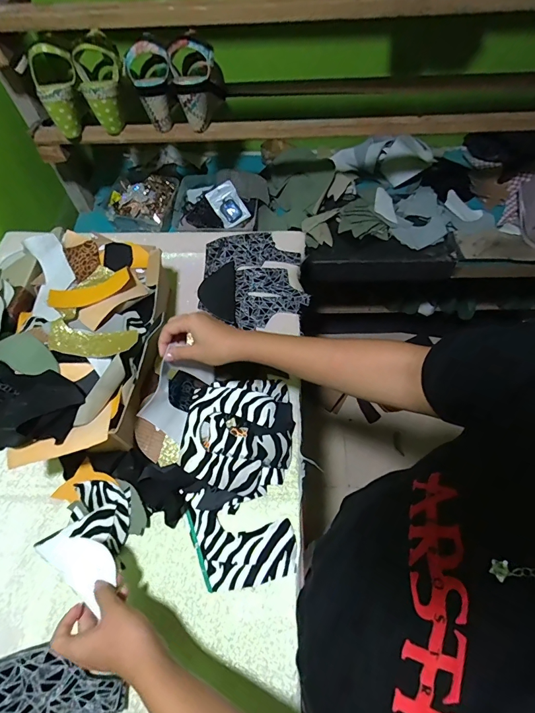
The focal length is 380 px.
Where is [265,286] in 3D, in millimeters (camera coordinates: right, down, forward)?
(-4, -131, 716)

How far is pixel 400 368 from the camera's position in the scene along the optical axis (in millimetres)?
398

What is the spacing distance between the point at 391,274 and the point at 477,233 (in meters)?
0.218

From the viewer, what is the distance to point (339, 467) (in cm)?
129.6

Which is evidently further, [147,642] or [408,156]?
[408,156]

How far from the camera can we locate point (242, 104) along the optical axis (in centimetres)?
93.0

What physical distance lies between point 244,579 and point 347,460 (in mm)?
858

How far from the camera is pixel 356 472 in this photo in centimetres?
129.3

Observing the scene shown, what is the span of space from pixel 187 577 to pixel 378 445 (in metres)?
0.948

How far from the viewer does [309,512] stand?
1.346 metres

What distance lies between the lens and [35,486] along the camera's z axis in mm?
565

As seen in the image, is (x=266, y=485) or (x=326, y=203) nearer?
(x=266, y=485)

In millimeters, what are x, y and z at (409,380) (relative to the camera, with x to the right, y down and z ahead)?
(147, 25, 395)

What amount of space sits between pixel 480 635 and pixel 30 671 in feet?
1.615

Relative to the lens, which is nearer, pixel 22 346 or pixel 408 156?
pixel 22 346

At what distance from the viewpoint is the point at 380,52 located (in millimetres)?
814

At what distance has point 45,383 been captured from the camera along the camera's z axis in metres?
0.495

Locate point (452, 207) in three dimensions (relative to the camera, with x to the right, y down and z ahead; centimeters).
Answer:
(46.8, -37.6, 96.4)

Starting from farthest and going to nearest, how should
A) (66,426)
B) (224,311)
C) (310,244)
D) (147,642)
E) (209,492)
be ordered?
(310,244), (224,311), (209,492), (66,426), (147,642)

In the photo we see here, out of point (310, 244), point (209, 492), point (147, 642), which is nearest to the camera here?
point (147, 642)

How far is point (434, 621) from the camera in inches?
7.58

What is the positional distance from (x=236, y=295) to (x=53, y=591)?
1.708 feet

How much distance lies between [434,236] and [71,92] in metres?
0.803
